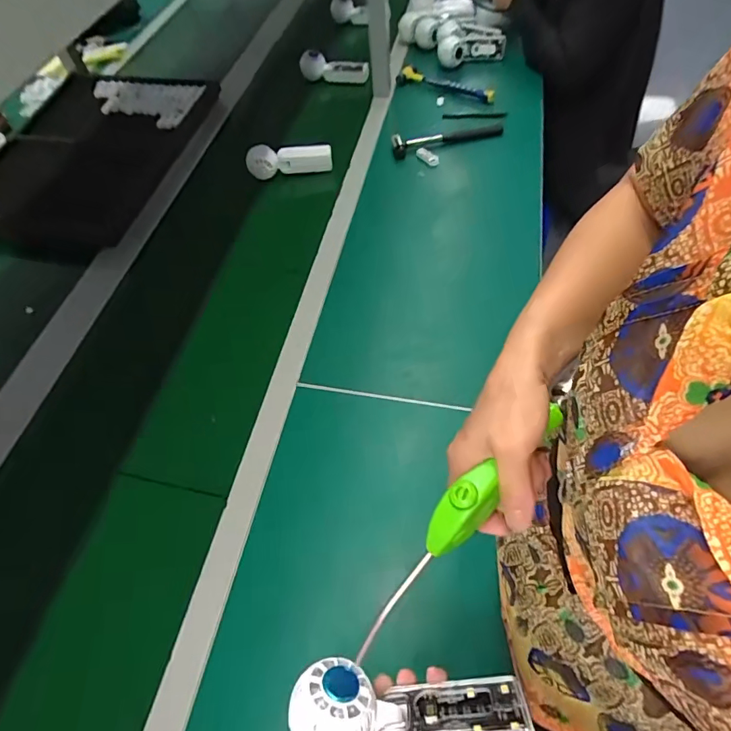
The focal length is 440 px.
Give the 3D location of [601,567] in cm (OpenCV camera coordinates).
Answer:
(10.7, 9.2, 19.9)

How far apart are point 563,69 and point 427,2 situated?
526 millimetres

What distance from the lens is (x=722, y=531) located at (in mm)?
159

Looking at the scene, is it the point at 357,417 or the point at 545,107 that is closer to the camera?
the point at 357,417

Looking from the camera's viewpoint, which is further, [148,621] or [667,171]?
[148,621]

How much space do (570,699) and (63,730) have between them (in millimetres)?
507

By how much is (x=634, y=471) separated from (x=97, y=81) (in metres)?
1.54

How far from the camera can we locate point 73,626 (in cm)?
51.1

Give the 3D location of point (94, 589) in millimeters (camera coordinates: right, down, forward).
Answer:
(-328, 272, 530)

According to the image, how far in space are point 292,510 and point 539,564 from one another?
323mm

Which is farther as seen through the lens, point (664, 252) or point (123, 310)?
point (123, 310)

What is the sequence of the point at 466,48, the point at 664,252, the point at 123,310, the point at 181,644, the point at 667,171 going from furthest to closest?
1. the point at 466,48
2. the point at 123,310
3. the point at 181,644
4. the point at 667,171
5. the point at 664,252

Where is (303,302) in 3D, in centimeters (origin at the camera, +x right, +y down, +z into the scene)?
(-10.5, -10.7, 73.9)

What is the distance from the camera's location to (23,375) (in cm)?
89.5

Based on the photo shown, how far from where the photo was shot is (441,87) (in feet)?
3.46

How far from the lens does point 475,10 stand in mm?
1183

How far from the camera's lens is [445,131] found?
3.154ft

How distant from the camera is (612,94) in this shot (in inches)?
44.12

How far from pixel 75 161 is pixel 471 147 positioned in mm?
976

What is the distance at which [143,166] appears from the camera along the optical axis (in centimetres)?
115.0

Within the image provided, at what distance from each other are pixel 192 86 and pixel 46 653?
121.3 centimetres

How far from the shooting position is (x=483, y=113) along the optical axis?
3.318ft

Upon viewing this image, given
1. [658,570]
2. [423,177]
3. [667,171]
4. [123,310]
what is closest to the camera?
[658,570]
